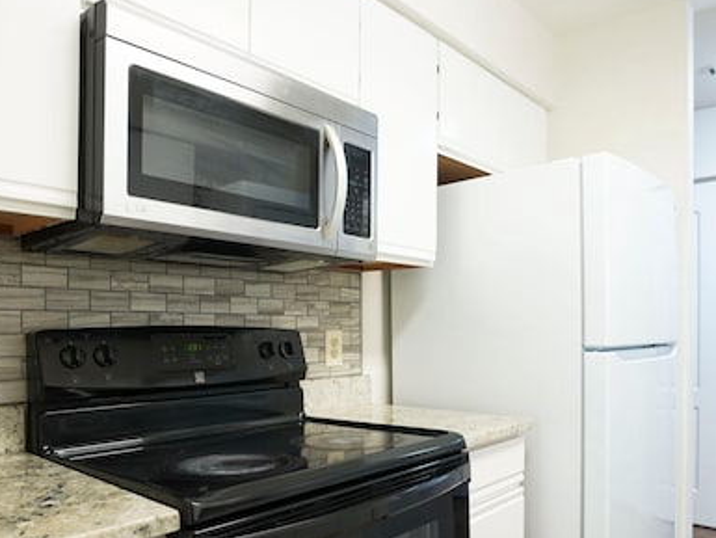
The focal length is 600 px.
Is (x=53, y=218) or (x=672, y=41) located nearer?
(x=53, y=218)

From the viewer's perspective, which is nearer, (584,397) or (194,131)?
(194,131)

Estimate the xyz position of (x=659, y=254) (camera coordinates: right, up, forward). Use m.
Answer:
(1.03, 0.05, 2.02)

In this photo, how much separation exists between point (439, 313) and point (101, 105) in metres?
1.30

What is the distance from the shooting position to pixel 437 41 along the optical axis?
6.61ft

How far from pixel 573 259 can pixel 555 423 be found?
0.50 metres

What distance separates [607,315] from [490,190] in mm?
561

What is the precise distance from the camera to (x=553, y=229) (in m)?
1.82

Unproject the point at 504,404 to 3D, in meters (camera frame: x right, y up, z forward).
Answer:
(0.47, -0.44, 1.89)

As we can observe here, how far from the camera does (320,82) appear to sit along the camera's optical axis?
1586 millimetres

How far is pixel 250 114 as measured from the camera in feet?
4.41

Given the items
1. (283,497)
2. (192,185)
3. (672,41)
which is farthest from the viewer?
(672,41)

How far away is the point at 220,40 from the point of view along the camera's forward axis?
1360mm

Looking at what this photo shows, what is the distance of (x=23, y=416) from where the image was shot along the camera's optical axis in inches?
50.0

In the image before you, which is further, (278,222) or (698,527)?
(698,527)

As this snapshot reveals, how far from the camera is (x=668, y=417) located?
208cm

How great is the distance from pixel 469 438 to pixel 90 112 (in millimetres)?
1110

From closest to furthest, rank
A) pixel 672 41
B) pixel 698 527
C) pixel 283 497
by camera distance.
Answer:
pixel 283 497 < pixel 672 41 < pixel 698 527

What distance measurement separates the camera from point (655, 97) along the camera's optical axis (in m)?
2.40

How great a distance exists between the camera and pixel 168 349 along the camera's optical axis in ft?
4.77

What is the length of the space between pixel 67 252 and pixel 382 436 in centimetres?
85

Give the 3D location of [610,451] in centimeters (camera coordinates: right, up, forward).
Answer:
(74, -53, 168)

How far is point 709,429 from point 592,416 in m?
2.28
